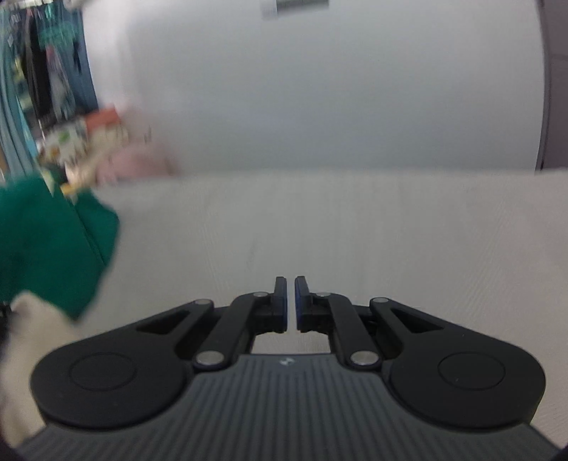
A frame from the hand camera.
**Question:** What depth does the camera see point (x=221, y=383) at in millimetres? Number only.
**Answer:** 48

**Question:** Give me the range from the camera to point (x=242, y=335). Measure in millimetres. Number only.
**Answer:** 68

**Question:** Can you tell me which is farther away, point (x=96, y=95) or point (x=344, y=9)?
**Answer:** point (x=96, y=95)

**Question:** Work out which of point (x=231, y=184) and point (x=474, y=34) is closer to the camera.
**Answer:** point (x=231, y=184)

**Question:** Can you tell how far point (x=334, y=392) is from the camera in millimetres? Number only.
**Answer:** 46

